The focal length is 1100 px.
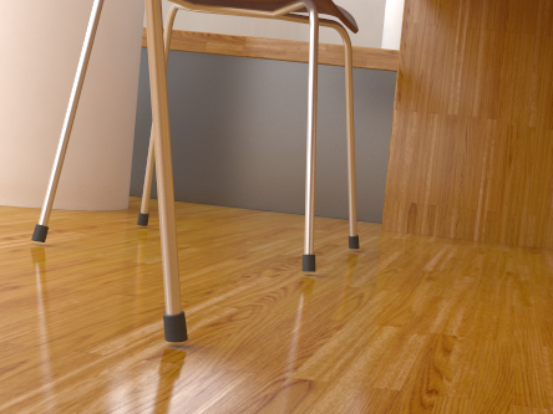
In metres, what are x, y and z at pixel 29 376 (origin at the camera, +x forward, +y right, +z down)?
(0.73, -0.16, 0.11)

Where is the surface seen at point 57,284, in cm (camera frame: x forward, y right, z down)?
(115, -22, 8)

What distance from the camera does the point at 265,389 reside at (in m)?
0.74

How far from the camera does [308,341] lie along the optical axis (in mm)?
938

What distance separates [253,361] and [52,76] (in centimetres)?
137

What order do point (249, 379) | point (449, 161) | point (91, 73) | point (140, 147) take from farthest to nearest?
point (140, 147)
point (449, 161)
point (91, 73)
point (249, 379)

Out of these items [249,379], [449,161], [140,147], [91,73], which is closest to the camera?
[249,379]

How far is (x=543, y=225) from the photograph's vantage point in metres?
2.30

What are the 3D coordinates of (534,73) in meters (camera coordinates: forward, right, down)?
(2.29, 0.54, -0.28)

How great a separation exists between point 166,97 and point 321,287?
524 mm

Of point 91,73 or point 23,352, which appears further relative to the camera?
point 91,73

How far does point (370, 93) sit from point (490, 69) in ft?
1.26

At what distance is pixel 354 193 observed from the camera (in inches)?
70.7

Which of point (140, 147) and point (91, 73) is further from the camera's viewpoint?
point (140, 147)

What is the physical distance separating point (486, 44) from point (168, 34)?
79 centimetres

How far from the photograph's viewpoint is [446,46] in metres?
2.33

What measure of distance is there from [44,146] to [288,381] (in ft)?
4.66

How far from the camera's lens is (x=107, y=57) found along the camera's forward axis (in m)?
2.17

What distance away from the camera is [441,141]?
2.34m

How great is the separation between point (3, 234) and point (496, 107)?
3.73 ft

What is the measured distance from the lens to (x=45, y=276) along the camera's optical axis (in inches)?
47.2

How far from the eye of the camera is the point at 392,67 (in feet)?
8.51

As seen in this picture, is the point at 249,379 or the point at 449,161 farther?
the point at 449,161
